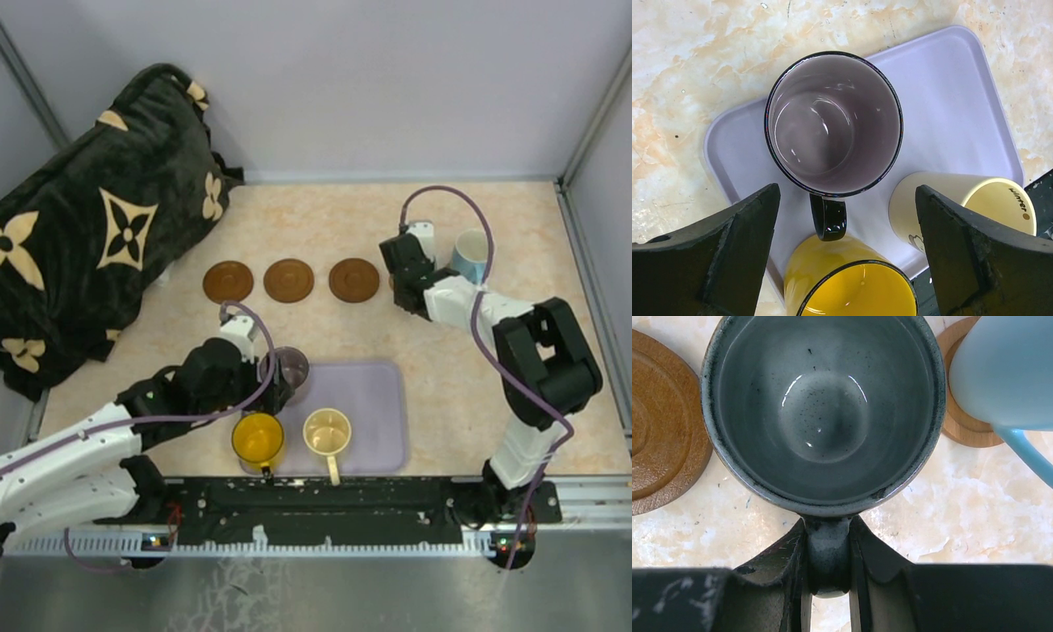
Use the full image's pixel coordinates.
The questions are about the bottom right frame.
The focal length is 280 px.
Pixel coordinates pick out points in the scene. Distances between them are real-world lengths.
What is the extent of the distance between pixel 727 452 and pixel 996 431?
0.164 metres

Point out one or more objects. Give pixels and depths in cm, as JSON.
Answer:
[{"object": "lighter coaster", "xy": [960, 425], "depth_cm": 19.4}, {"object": "dark coaster", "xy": [648, 432], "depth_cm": 16.3}, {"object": "blue cup", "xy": [1017, 368], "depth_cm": 12.3}]

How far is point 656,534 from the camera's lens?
0.576ft

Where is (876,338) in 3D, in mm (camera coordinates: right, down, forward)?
(14, -56, 114)

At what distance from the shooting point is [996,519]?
8.31 inches

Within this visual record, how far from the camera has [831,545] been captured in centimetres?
10.7

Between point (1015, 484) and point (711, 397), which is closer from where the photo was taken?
point (711, 397)

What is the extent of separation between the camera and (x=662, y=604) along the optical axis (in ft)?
0.100

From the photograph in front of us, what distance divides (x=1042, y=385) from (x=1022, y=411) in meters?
0.025

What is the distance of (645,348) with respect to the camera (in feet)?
0.509

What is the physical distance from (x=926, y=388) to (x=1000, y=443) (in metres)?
0.126

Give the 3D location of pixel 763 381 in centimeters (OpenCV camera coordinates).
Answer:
(-3.4, -3.9, 11.8)

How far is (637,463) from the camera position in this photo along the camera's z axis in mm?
162

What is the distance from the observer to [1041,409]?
0.127 metres

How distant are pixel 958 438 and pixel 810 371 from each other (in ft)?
0.391

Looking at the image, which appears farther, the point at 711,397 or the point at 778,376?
the point at 778,376

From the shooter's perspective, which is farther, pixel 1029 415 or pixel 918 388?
pixel 1029 415

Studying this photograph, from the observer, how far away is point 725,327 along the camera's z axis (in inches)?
3.67
